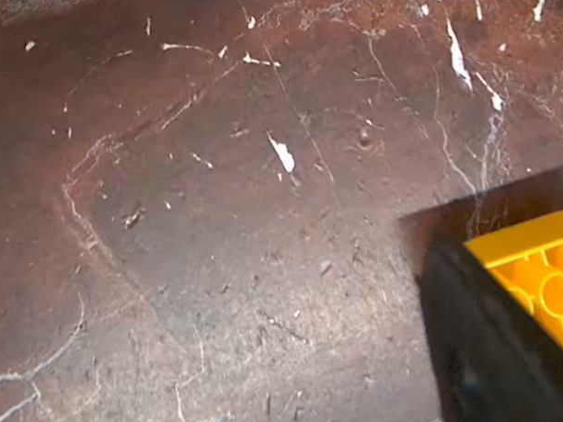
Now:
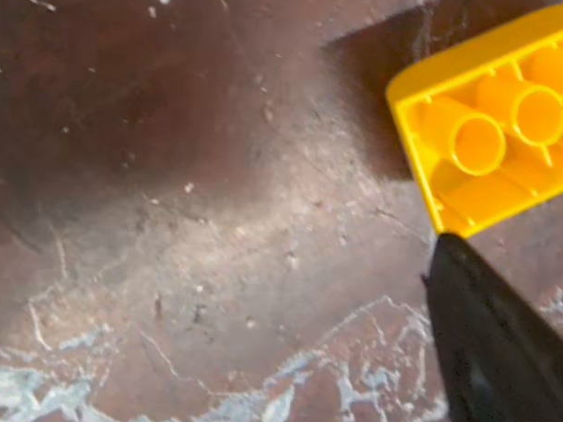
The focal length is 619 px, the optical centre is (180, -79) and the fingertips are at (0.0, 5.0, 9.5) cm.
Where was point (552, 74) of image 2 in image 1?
out of view
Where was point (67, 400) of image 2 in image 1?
out of view
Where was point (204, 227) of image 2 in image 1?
[306, 346]
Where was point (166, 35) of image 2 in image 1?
[289, 195]
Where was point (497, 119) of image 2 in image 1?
[528, 293]
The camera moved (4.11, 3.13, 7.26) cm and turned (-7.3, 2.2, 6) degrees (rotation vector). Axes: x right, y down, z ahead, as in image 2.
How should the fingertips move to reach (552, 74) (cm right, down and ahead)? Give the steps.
Match in image 1: out of view, so can't triangulate
Depth by eye ~ 14.5 cm
Right of the camera ~ 8.7 cm
Down from the camera ~ 3.4 cm
Offset = (right, down, depth) - fingertips = (8.7, 3.4, 14.5) - (0.0, 5.0, 9.5) = (8.7, -1.6, 5.0) cm
Between the fingers? no
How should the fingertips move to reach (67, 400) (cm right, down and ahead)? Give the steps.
Match in image 1: out of view, so can't triangulate
Depth by eye ~ 15.1 cm
Right of the camera ~ -2.8 cm
Down from the camera ~ 11.0 cm
Offset = (right, down, depth) - fingertips = (-2.8, 11.0, 15.1) - (0.0, 5.0, 9.5) = (-2.8, 6.0, 5.6) cm
Between the fingers? no
